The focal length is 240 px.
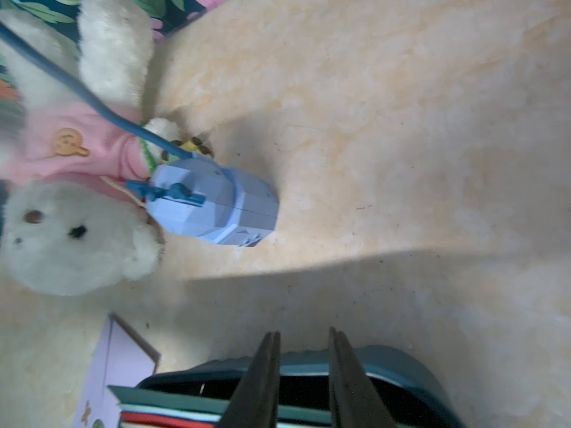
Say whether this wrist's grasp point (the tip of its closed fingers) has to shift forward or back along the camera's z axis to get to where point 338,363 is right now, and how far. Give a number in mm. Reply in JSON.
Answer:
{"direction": "back", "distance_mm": 26}

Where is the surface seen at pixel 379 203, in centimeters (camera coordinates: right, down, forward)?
(7.6, -0.8, 18.7)

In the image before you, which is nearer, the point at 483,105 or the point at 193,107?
the point at 483,105

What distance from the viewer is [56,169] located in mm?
255

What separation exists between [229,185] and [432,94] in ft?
0.553

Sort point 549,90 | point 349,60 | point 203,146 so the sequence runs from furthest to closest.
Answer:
point 203,146
point 349,60
point 549,90

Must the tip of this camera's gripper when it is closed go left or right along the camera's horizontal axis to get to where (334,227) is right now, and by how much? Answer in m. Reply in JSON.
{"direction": "right", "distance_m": 0.036}

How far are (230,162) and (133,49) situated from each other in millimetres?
168

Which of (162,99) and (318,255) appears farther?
(162,99)

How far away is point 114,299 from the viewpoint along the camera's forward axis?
12.94 inches

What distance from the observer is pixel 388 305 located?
17.5 centimetres

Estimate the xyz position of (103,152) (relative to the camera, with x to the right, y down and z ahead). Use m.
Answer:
(-0.196, -0.062, 0.267)

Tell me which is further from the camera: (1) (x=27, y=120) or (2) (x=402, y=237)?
(1) (x=27, y=120)

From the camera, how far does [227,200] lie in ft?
0.561

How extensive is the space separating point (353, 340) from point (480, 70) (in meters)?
0.210

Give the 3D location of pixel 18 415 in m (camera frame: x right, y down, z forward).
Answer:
(-0.407, 0.286, 0.397)

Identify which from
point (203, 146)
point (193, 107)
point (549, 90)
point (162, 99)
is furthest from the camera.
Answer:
point (162, 99)

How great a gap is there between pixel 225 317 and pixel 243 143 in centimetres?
16.9

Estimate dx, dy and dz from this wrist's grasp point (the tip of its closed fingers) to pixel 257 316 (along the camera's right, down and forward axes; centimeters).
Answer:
(-3.0, 4.0, 12.9)

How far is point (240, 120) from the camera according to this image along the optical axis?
268 millimetres

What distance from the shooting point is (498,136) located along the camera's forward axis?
156 millimetres

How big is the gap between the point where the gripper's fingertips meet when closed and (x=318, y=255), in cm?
11.3

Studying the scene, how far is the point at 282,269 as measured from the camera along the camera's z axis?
220 millimetres

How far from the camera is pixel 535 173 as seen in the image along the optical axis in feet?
0.476

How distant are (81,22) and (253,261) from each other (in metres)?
0.299

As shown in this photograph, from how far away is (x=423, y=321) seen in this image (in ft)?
0.537

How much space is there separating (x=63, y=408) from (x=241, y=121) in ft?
1.410
